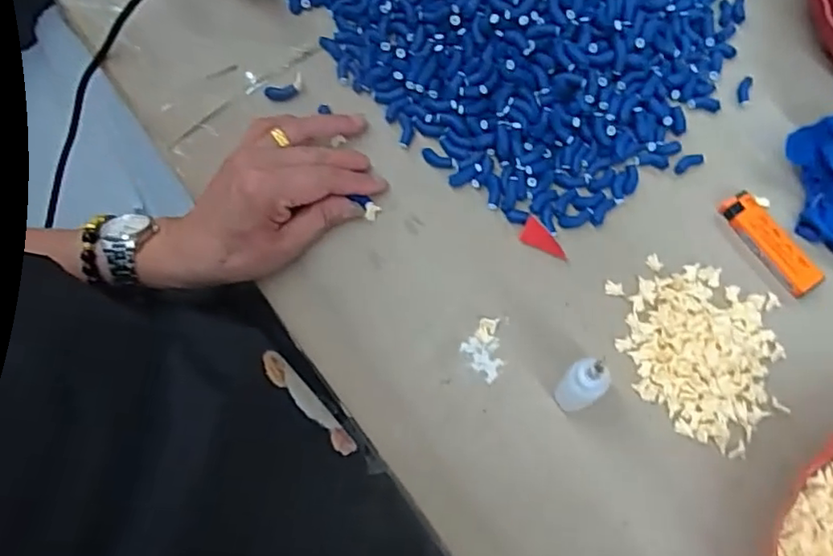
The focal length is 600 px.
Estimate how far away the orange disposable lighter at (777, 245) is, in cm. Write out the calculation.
Endpoints: (731, 197), (814, 290)
Real size ≈ 8.5 cm
Size in the image = √((814 - 731)² + (290 - 197)²) = 125 px
Depth = focal length × real size / size in the image = 600 × 8.5 / 125 = 40.8 cm
